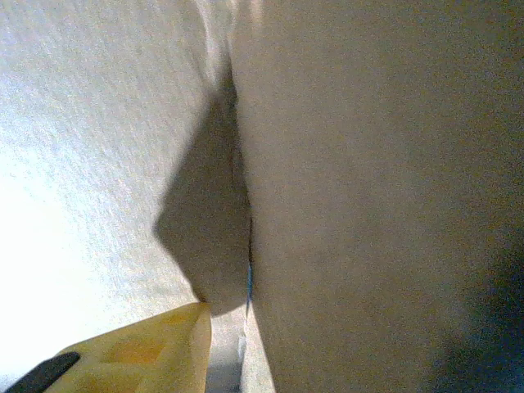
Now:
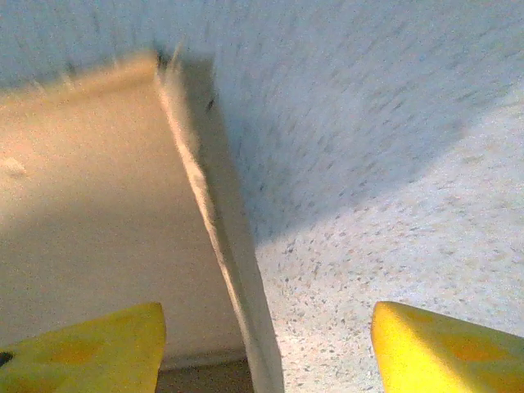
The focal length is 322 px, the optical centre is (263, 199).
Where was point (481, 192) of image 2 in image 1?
out of view
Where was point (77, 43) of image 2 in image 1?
out of view
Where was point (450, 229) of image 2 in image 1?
out of view
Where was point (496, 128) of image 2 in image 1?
out of view
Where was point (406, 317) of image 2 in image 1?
on the gripper
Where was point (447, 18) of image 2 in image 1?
out of view
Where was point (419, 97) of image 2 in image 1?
out of view
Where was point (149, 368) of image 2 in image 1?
on the gripper
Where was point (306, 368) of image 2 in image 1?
out of view
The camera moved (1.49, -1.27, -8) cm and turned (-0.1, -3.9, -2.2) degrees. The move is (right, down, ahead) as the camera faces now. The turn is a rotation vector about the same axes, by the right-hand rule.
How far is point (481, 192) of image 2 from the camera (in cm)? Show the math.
In image 1: out of view, so can't triangulate
Depth by eye: about 21.3 cm
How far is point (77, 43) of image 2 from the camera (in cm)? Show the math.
In image 1: out of view, so can't triangulate
Depth by eye: about 17.6 cm
